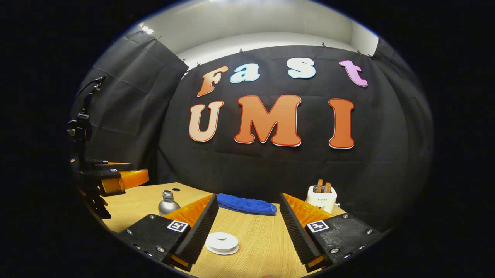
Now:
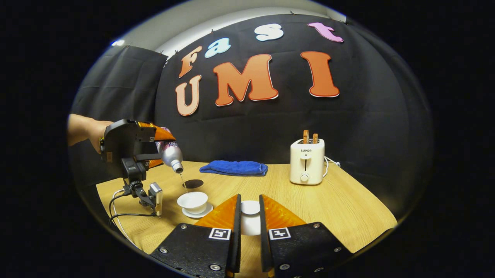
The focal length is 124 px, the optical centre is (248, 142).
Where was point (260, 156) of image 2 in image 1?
[270, 197]
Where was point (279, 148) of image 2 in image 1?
[289, 191]
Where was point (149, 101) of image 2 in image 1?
[159, 112]
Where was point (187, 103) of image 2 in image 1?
[201, 128]
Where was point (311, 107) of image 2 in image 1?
[327, 158]
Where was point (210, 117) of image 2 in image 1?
[225, 151]
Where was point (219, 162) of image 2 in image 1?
[227, 196]
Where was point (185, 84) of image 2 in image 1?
[202, 106]
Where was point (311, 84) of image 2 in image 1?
[332, 135]
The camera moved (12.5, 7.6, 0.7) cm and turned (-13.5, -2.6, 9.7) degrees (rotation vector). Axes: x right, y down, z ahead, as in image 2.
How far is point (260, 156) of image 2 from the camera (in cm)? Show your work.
Same point in image 1: (270, 197)
Lens distortion: too large to triangulate
Estimated depth ≈ 66.8 cm
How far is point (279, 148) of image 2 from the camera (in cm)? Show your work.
Same point in image 1: (289, 191)
Lens distortion: too large to triangulate
Estimated depth ≈ 61.8 cm
